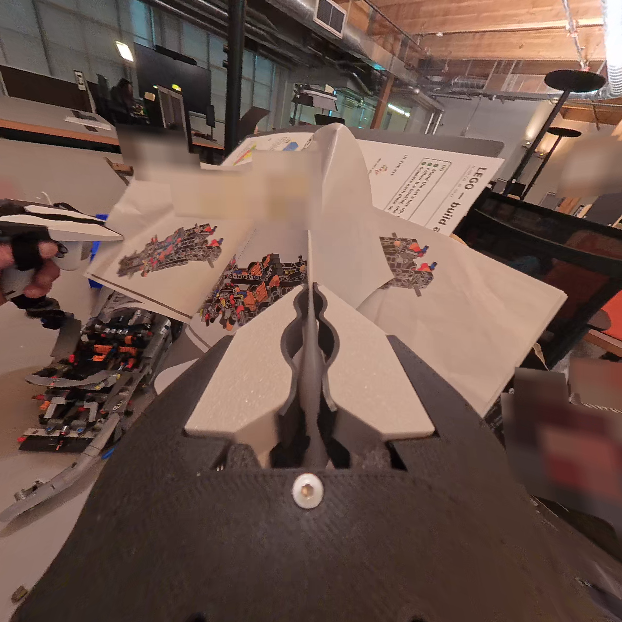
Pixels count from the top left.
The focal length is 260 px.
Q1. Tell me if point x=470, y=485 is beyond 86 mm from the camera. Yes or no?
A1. no

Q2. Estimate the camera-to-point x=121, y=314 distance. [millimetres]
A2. 403 mm

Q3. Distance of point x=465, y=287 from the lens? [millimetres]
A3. 194 mm

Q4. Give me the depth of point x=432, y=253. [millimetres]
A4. 211 mm

